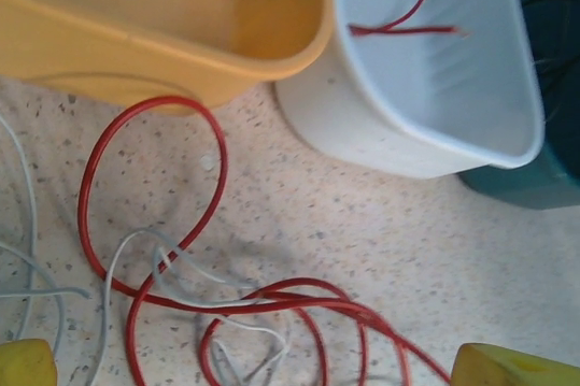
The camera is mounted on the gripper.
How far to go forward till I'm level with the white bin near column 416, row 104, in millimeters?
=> 232 mm.
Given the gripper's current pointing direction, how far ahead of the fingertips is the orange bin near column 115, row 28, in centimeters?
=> Something like 5.5 cm.
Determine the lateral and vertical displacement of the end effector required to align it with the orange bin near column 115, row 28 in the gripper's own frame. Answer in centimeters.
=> It's 3.8 cm left and 6.6 cm up.
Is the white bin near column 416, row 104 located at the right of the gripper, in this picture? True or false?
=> True
